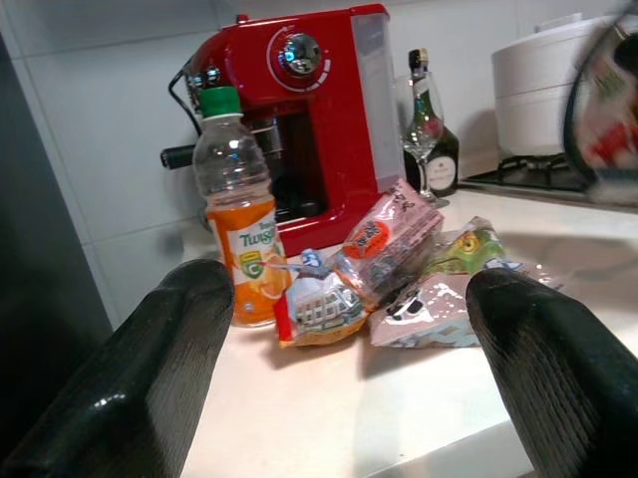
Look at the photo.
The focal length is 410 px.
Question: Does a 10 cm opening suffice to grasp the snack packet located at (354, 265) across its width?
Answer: Yep

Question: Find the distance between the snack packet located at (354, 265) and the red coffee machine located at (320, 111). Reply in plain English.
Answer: The 3D distance between the snack packet located at (354, 265) and the red coffee machine located at (320, 111) comes to 29.2 cm.

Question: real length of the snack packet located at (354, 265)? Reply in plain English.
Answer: The length of the snack packet located at (354, 265) is about 7.1 cm.

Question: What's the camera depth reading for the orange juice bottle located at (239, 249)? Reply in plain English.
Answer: From the viewpoint of this photo, the orange juice bottle located at (239, 249) is 30.8 cm away.

